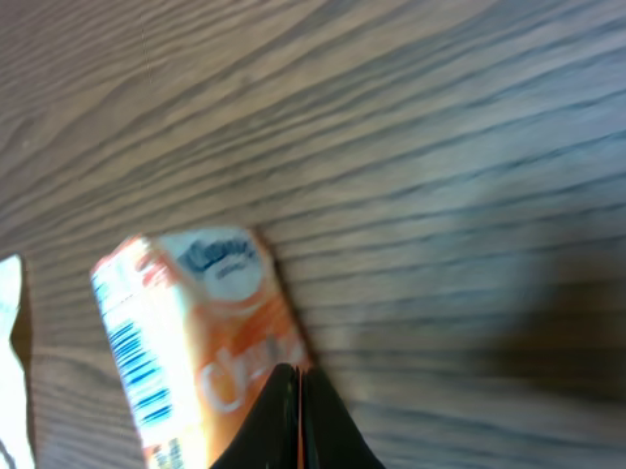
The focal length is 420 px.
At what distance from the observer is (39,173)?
0.695 ft

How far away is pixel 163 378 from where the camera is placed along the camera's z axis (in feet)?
0.31

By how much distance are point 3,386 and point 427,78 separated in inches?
9.40

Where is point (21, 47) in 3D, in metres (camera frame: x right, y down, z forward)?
(-0.157, -0.101, 0.222)

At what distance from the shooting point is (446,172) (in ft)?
0.39

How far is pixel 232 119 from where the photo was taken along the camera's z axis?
0.15 m

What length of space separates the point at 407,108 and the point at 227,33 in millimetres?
77

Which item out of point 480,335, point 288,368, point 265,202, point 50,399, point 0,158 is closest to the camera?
point 288,368

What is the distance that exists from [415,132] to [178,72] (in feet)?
0.33

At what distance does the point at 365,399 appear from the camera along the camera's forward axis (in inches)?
5.02

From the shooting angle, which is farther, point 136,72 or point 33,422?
point 33,422

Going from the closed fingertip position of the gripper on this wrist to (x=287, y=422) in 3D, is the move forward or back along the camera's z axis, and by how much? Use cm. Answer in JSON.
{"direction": "back", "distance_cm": 2.7}

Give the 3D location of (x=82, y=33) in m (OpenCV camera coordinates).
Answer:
(-0.109, -0.096, 0.196)

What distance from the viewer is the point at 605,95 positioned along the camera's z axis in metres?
0.10

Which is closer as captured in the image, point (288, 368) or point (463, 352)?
point (288, 368)

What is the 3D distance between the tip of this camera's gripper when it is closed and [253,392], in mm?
15

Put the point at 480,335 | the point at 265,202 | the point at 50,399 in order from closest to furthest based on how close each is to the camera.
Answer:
the point at 480,335, the point at 265,202, the point at 50,399

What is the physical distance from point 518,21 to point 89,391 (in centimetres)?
21.6

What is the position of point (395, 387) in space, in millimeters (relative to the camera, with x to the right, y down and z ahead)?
(24, 45, 123)

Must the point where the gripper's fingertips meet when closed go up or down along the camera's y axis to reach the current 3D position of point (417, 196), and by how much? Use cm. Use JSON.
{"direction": "up", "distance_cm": 4.5}

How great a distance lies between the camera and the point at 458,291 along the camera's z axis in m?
0.12

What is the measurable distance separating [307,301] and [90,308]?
4.46 inches

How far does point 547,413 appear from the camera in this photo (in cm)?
10.5

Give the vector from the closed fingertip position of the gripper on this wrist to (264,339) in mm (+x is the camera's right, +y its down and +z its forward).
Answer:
(-11, -6, 21)

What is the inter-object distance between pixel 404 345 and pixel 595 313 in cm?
4.8

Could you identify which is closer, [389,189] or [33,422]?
[389,189]

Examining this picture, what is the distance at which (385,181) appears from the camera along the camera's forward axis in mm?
126
